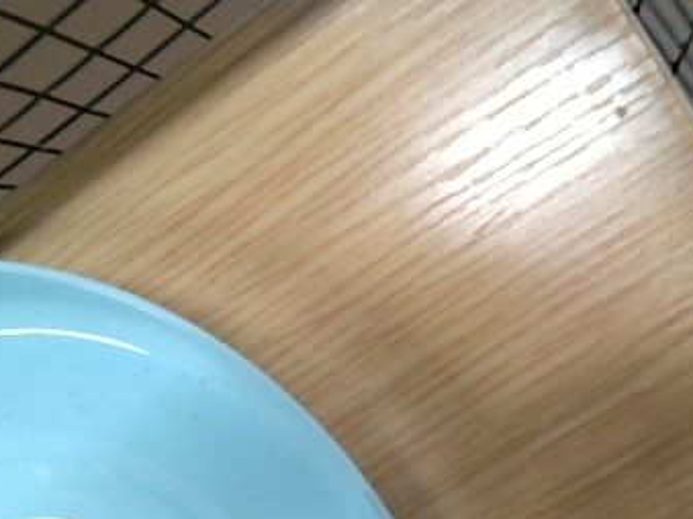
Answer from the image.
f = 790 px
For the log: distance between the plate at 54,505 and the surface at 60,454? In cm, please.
~1.1 cm.
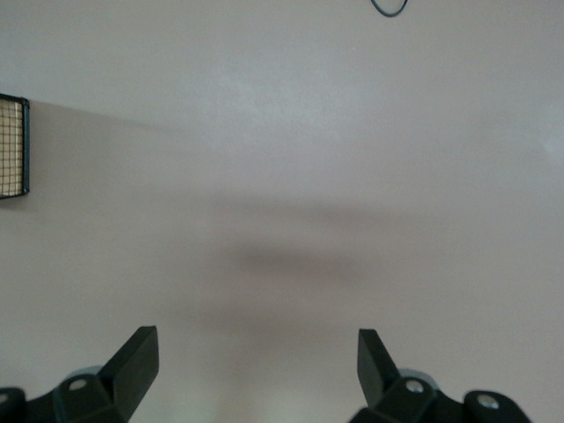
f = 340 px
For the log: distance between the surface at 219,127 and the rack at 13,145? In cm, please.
~32.6 cm.
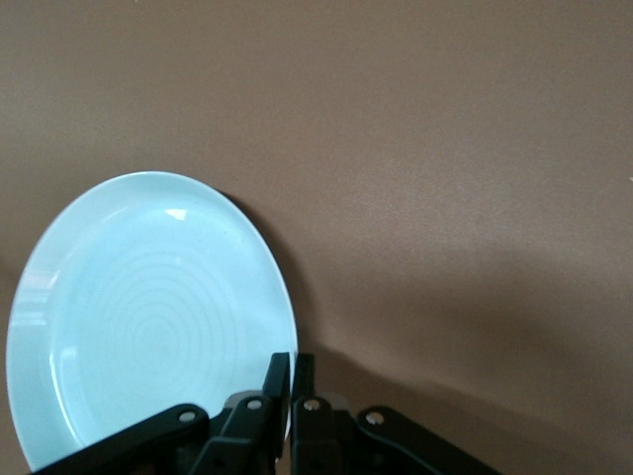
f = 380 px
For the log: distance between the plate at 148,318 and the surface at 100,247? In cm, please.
~5.2 cm.
